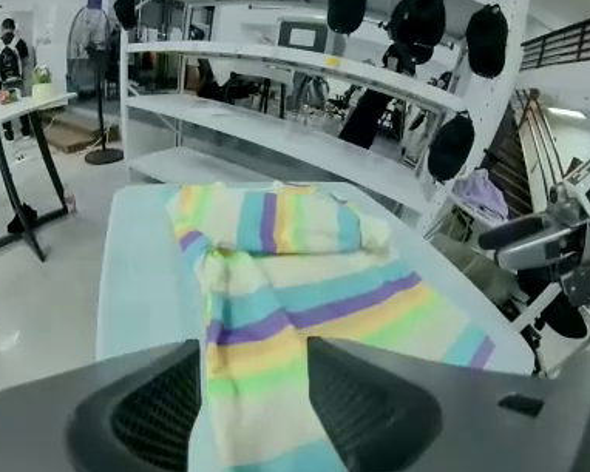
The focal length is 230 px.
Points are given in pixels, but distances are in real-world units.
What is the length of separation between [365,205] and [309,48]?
0.865 m

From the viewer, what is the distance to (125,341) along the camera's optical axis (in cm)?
17.8

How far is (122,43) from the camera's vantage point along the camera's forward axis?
94.9 centimetres

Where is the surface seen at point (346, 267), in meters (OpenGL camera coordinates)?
(0.082, -0.050, -0.367)

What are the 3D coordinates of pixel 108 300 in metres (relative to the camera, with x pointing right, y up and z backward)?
(-0.203, -0.074, -0.202)

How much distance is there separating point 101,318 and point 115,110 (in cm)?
384.0

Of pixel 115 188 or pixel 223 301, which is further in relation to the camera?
pixel 115 188

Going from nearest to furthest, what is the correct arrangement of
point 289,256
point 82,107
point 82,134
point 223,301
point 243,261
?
point 223,301
point 243,261
point 289,256
point 82,134
point 82,107

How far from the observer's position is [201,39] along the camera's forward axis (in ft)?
6.303

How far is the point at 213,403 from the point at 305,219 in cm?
30.4

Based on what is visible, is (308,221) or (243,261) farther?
(308,221)

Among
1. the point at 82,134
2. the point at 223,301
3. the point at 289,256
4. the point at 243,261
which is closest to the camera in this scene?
the point at 223,301

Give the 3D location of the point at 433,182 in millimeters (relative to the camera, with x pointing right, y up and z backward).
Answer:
(698, 259, -1103)

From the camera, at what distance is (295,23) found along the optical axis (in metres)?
0.865

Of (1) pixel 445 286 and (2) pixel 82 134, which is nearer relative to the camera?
(1) pixel 445 286

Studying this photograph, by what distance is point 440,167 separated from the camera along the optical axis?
810mm

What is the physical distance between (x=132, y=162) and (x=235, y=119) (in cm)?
94.3

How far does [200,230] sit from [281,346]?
19.0 cm

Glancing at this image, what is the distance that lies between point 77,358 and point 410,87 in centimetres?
157.1

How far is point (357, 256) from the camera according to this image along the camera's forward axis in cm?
39.5

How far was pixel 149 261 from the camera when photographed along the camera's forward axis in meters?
0.265

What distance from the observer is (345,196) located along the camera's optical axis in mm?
611

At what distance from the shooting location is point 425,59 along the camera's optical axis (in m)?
0.669
